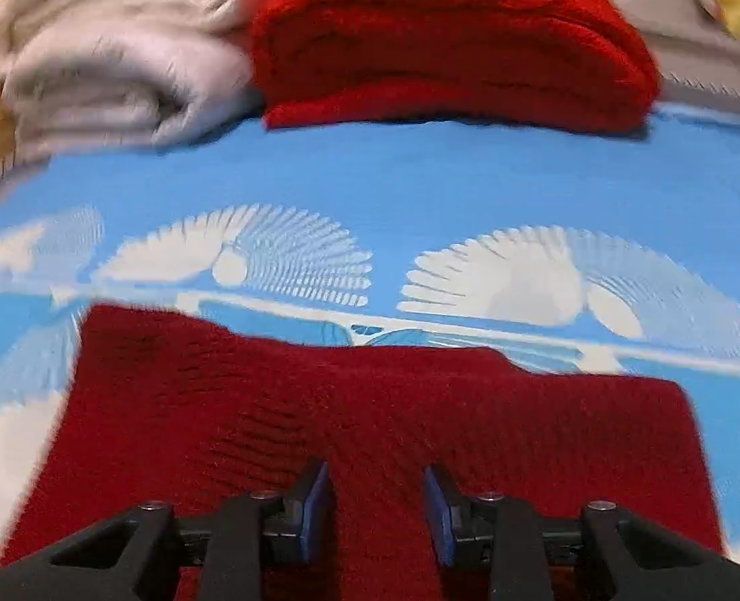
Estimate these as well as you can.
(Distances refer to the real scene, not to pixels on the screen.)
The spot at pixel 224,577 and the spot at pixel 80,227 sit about 0.605 m from each other.
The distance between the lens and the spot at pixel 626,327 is 0.330 m.
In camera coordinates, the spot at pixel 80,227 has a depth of 0.551 m.
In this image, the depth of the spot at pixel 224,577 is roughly 0.065 m.
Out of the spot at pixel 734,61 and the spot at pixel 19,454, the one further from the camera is the spot at pixel 734,61.
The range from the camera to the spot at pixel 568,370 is 0.303 m.
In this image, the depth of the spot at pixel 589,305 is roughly 0.352 m.
